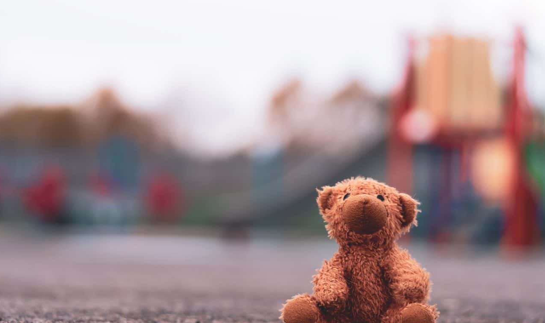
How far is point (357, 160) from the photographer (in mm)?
20083

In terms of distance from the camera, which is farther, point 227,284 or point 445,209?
point 445,209

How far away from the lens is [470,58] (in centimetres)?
1184

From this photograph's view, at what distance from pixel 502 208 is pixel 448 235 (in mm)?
1171

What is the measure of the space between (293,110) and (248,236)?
27284mm

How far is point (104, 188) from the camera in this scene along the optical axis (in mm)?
22239

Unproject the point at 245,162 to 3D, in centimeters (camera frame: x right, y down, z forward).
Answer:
(-105, 5, 2757)

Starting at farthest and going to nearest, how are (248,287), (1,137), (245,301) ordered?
(1,137) > (248,287) > (245,301)

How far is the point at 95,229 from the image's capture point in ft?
70.8

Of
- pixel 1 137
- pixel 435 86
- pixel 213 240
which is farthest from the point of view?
pixel 1 137

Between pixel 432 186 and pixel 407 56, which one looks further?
pixel 432 186

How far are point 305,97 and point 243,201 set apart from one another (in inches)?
778

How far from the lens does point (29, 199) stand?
2084 cm

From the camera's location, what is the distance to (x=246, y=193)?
86.1 ft

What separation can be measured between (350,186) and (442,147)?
11220mm

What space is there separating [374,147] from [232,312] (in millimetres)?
16827

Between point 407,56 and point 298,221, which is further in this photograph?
point 298,221

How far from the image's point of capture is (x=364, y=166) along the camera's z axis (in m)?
20.0

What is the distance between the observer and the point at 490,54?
39.2 feet

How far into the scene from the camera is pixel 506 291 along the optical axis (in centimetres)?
596

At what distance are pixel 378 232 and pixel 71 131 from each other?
39.0m

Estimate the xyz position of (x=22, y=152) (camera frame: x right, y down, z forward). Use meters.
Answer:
(-9.03, -0.32, 25.78)

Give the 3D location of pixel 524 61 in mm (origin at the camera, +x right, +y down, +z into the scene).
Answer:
(3791, -1504, 10706)
